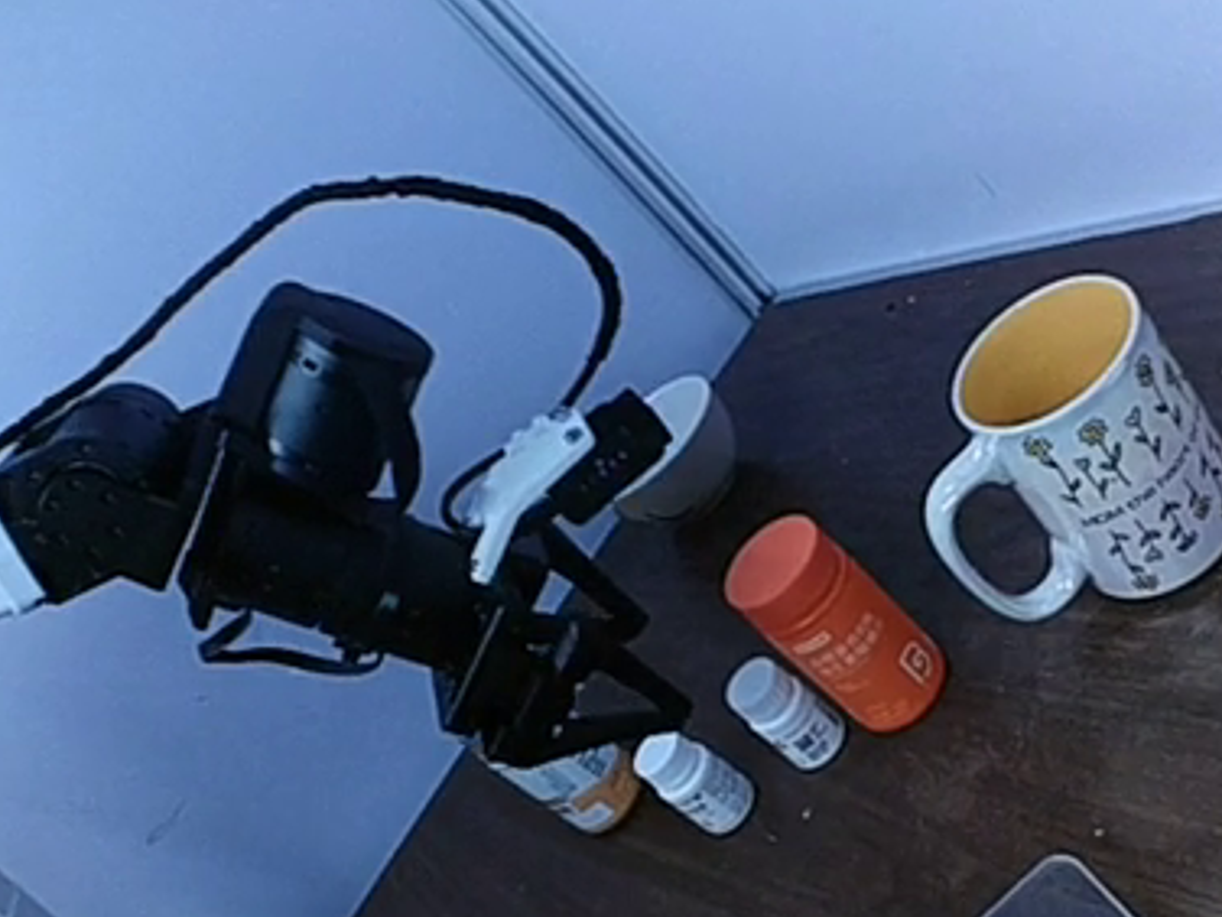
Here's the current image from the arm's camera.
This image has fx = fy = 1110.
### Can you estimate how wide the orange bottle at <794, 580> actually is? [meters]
Probably around 0.049 meters.

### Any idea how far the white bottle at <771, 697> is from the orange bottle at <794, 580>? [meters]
Straight line: 0.078 meters.

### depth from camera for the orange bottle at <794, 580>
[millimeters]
Estimated at 465 millimeters.

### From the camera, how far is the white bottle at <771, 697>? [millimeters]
I'd say 513 millimeters.

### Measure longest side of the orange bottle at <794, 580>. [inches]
Probably 4.6 inches.

